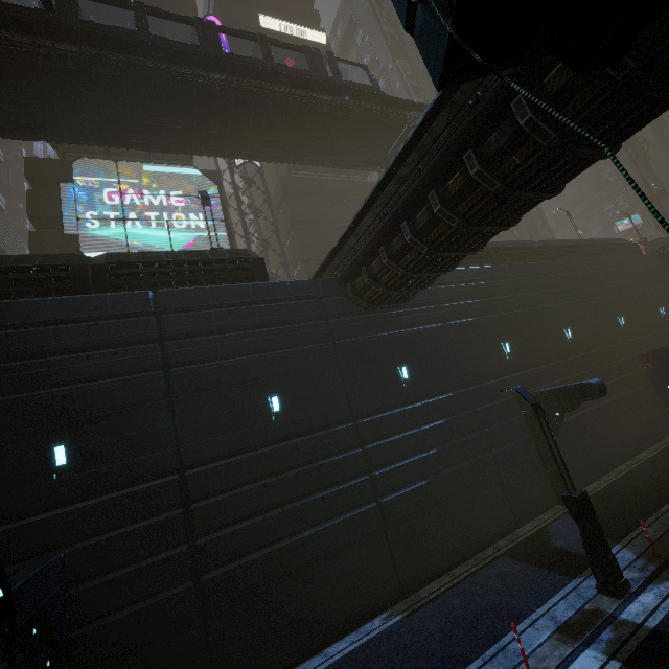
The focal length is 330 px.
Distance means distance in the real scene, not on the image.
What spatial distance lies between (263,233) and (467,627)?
33802mm

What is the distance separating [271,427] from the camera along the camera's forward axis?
37.6 feet

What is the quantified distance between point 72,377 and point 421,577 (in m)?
13.0

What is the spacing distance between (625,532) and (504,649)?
22.2 feet

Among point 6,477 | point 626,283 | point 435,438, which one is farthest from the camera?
point 626,283

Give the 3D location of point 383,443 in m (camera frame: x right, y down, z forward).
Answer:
(1.83, 4.12, 12.60)

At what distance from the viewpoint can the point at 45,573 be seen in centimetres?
717

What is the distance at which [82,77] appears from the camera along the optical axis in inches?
579

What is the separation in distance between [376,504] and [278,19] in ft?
150

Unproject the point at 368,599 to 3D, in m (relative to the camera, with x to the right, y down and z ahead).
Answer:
(1.10, 8.58, 10.83)

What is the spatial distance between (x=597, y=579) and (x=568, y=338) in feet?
46.0

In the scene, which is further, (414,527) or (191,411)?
(414,527)

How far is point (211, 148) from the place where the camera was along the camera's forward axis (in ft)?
65.3

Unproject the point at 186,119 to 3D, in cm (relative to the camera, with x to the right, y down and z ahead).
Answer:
(-786, -1142, 1778)

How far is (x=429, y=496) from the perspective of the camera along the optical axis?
12617 mm

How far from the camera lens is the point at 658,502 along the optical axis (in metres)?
12.7

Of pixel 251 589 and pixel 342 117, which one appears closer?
pixel 251 589

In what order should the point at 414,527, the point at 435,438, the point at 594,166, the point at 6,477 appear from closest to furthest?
the point at 6,477, the point at 414,527, the point at 435,438, the point at 594,166

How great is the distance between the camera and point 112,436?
9656 millimetres

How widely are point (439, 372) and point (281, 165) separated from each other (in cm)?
2683

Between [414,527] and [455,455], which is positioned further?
[455,455]

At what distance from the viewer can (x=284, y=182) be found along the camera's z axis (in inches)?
1136

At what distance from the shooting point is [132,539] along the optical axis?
891 centimetres
